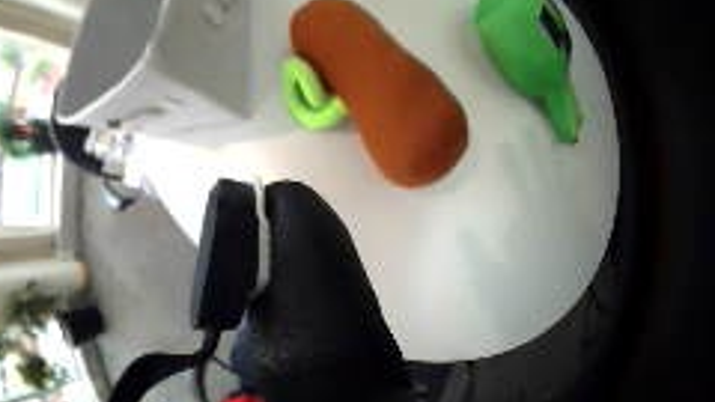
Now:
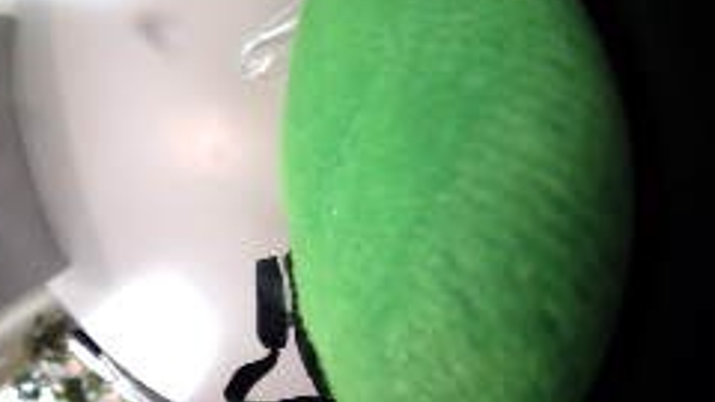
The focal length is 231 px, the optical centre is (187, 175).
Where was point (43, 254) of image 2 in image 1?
[239, 96]
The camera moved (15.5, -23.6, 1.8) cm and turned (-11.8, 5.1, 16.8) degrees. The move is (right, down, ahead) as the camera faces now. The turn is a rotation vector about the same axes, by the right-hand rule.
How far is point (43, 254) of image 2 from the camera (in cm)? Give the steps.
In image 1: (239, 96)
Lens distortion: too large to triangulate
Depth by eye ≈ 21.3 cm
